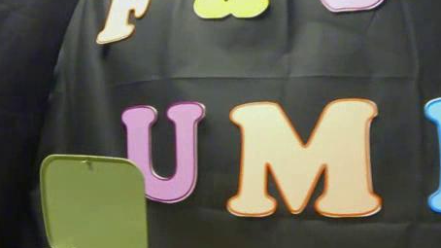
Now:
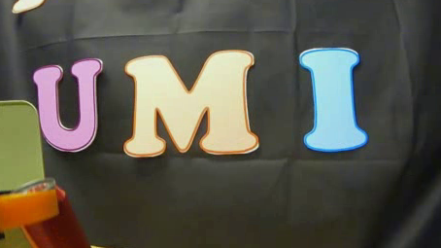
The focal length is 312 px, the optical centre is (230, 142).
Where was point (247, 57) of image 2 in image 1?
[369, 107]
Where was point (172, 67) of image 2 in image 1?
[284, 116]
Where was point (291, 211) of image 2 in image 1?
out of view
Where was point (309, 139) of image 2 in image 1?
[434, 200]
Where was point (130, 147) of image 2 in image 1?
[235, 205]
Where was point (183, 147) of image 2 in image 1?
[296, 208]
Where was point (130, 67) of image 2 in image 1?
[236, 114]
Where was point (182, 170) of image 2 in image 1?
[292, 232]
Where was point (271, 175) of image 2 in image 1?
[390, 240]
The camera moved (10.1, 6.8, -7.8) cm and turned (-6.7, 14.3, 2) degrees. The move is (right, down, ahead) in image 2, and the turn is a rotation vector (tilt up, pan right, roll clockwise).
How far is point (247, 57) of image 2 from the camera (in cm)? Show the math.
Match in image 1: (369, 107)
Lens distortion: too large to triangulate
Estimated depth ≈ 79.4 cm
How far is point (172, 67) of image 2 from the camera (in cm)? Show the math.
Match in image 1: (284, 116)
Lens distortion: too large to triangulate
Estimated depth ≈ 81.0 cm
